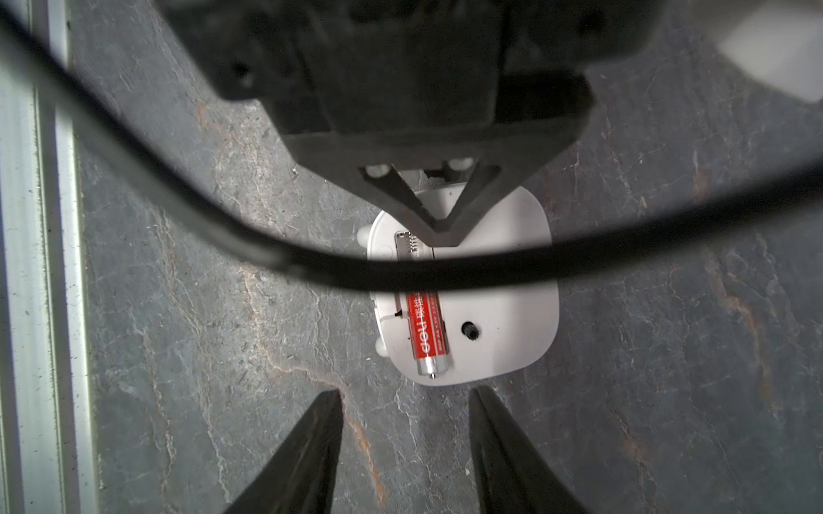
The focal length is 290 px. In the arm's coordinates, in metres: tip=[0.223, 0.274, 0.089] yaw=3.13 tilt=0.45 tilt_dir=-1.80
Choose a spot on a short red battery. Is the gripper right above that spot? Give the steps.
Short red battery: at (425, 329)
Where the gripper would land: (397, 355)
Error right in the picture ≈ 0.013 m
Error up in the picture ≈ 0.014 m
Picture right, in the arm's axes = (cos(yaw), sin(yaw)) = (cos(3.13), sin(3.13)) = (-1.000, 0.012)
Picture up, in the arm's axes = (-sin(yaw), cos(yaw)) = (-0.012, -1.000)
Move = error right · picture right + error up · picture up = 0.013 · (-1.000, 0.012) + 0.014 · (-0.012, -1.000) = (-0.013, -0.014) m
Goal = tip + move = (0.223, 0.274) + (-0.013, -0.014) = (0.210, 0.260) m
Distance to move = √((-0.013)² + (-0.014)²) = 0.019 m
Lined up (within 0.02 m)? 0.019 < 0.02, so yes
